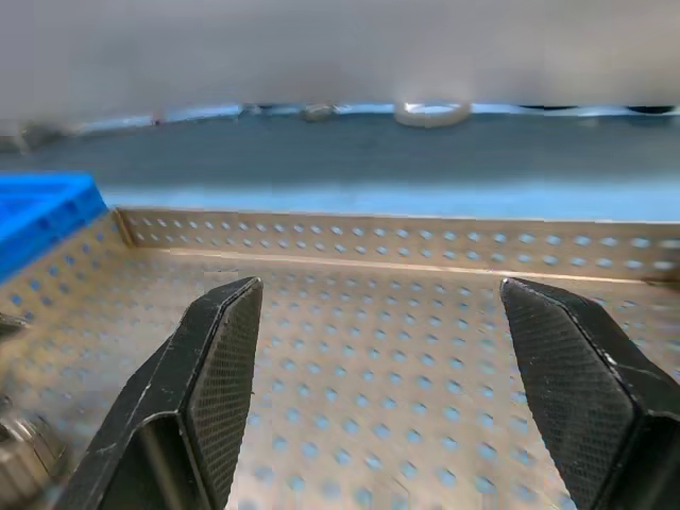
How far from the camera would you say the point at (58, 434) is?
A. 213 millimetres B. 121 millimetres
A
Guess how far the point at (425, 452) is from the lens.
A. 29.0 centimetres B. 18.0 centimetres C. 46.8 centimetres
B
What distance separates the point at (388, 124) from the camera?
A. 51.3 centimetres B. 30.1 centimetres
A
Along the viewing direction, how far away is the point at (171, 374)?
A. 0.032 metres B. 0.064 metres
B
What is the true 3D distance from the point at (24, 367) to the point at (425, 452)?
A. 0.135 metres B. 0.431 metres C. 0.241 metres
C
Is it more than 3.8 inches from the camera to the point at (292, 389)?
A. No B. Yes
B
